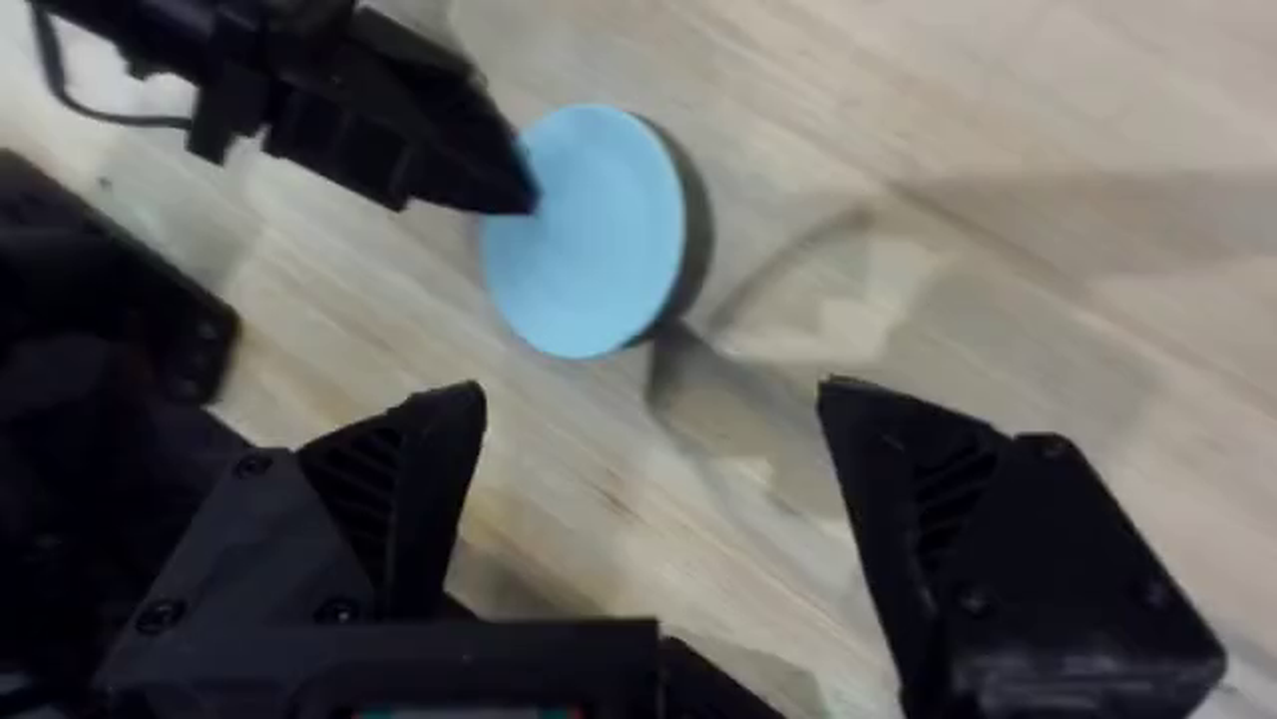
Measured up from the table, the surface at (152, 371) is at 15 mm.
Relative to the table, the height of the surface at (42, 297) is 60 mm.
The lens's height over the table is 330 mm.
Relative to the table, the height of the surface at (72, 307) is 45 mm.
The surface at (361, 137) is 90 mm above the table.
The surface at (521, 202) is 23 mm above the table.
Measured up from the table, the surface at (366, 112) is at 92 mm.
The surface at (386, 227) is 0 mm above the table.
